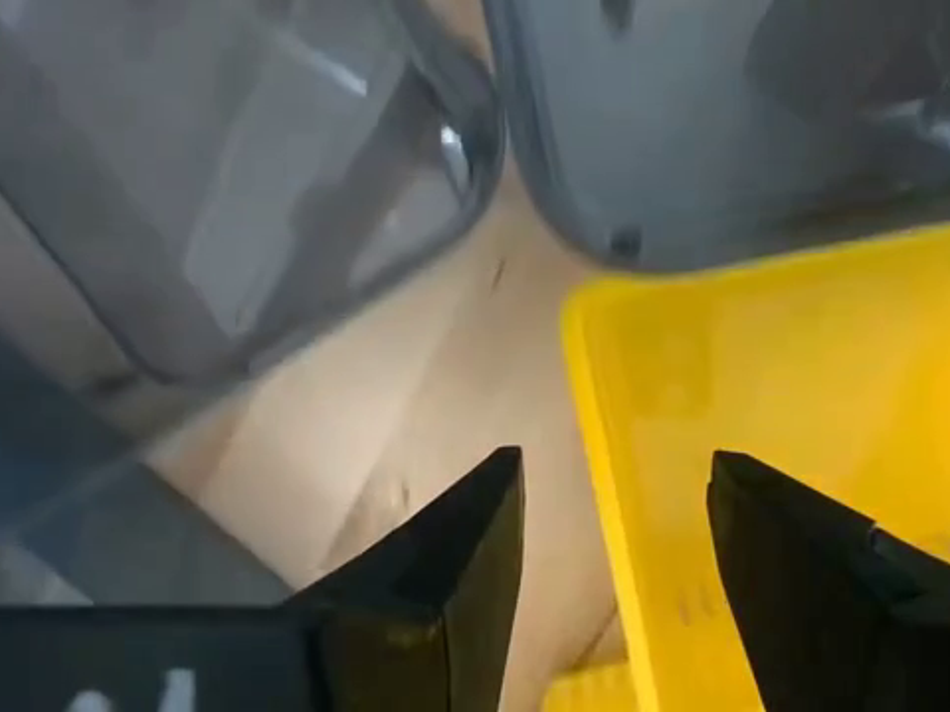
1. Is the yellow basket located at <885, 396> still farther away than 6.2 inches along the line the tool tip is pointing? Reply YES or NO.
NO
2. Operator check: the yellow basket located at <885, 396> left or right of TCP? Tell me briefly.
Right!
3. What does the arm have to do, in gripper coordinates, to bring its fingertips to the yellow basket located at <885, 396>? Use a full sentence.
The gripper should go 3.7 inches right, 1.1 inches down and 3.6 inches forward.
